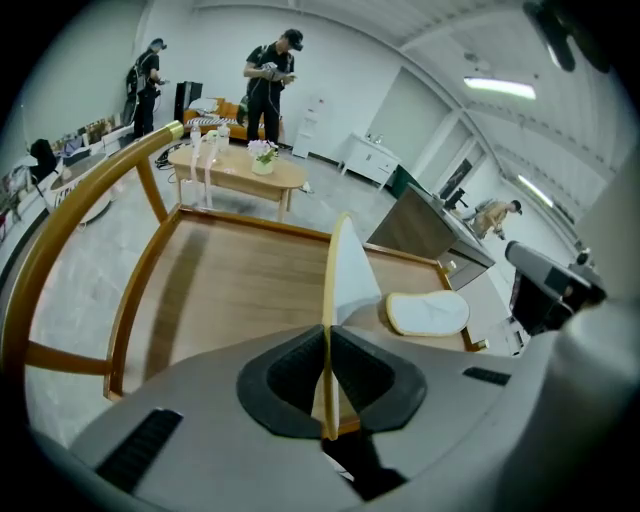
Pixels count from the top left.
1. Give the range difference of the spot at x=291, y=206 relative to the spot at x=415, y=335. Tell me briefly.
by 1217 mm
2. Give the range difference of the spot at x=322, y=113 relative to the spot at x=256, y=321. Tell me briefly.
by 1996 mm
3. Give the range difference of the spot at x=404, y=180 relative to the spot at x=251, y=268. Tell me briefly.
by 2566 mm
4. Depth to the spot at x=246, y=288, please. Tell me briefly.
Roughly 182 mm from the viewpoint.
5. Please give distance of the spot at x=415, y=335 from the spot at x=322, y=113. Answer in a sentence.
They're about 3325 mm apart.
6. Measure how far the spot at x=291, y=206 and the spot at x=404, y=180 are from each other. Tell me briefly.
Roughly 2614 mm.
